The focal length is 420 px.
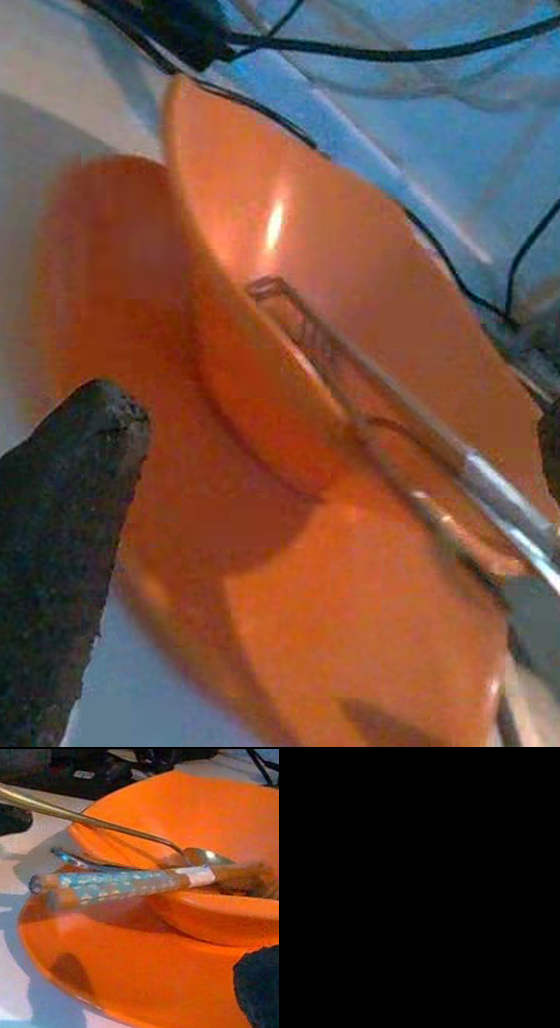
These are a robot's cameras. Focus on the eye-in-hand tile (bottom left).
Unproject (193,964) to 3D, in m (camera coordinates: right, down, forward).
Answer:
(0.029, 0.041, 0.230)

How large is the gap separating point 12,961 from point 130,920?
7.7 centimetres

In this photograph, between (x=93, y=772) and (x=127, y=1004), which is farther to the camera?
(x=93, y=772)

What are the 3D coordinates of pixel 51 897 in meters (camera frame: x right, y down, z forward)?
(-0.027, 0.003, 0.126)

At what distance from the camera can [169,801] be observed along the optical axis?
1.022 feet

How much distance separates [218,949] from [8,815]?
0.147 m

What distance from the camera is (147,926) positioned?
0.843ft

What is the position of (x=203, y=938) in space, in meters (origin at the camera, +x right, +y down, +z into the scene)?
(0.035, 0.028, 0.240)

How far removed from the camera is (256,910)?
17.7 centimetres

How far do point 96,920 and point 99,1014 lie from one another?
0.071 meters

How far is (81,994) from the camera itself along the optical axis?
0.189 m

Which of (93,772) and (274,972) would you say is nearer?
(274,972)

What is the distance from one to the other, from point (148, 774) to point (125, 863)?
29.7 centimetres

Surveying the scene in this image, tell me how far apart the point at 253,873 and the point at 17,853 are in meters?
0.192

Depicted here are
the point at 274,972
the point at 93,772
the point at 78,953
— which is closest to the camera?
the point at 274,972

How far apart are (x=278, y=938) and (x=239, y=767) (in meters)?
0.405

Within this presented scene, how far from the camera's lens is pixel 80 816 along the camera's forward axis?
0.237 meters

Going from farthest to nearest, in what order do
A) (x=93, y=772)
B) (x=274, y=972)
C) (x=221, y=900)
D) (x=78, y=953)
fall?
(x=93, y=772)
(x=78, y=953)
(x=221, y=900)
(x=274, y=972)

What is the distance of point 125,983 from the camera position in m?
0.211

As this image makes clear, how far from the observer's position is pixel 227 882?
0.753 feet

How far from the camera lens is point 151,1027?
0.581 ft

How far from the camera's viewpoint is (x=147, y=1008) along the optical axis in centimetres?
19.3
